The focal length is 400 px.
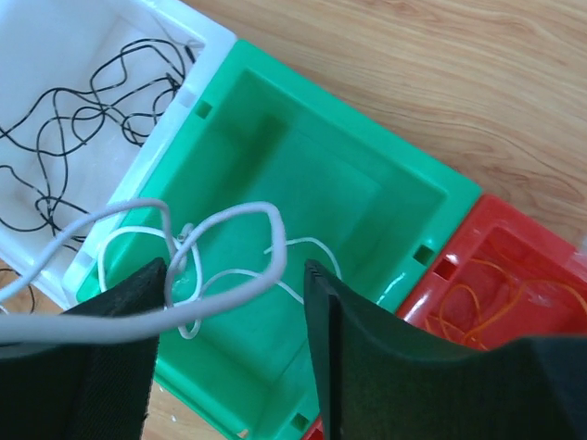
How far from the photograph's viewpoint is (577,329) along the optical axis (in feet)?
0.774

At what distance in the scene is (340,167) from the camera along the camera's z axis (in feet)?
0.798

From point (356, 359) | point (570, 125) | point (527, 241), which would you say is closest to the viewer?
point (356, 359)

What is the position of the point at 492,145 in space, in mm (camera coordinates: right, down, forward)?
(114, -43, 241)

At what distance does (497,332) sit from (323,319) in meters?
0.165

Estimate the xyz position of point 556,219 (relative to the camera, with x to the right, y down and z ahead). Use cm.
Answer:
(14.7, -0.1, 23.9)

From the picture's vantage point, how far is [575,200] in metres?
0.238

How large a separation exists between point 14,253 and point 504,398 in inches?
10.12

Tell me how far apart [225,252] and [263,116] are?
88mm

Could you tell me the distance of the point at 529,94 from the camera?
238mm

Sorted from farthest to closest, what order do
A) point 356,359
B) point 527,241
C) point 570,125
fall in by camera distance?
1. point 570,125
2. point 527,241
3. point 356,359

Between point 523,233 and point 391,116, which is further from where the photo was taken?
point 391,116

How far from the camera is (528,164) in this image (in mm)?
239

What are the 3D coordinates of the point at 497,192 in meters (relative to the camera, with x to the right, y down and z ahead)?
(0.116, -0.016, 0.241)

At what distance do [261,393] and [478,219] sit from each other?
15.7 cm

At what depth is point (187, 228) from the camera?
0.736 feet

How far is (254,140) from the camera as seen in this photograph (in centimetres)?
23.3

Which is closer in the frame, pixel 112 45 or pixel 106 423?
pixel 106 423

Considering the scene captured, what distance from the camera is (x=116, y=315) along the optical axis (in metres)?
0.091

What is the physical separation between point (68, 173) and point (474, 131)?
25.8 cm

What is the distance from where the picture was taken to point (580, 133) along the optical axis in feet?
0.778

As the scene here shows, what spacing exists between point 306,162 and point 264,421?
0.479 feet

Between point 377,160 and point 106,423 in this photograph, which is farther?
point 377,160
